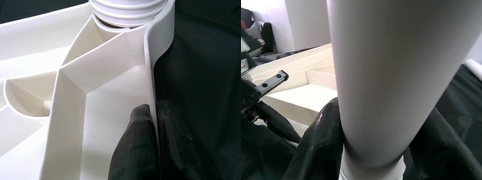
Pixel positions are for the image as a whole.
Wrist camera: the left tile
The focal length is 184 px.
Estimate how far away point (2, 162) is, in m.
0.143
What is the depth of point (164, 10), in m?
0.105
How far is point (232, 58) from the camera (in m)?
0.123
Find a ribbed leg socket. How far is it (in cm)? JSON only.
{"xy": [128, 5], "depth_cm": 9.6}
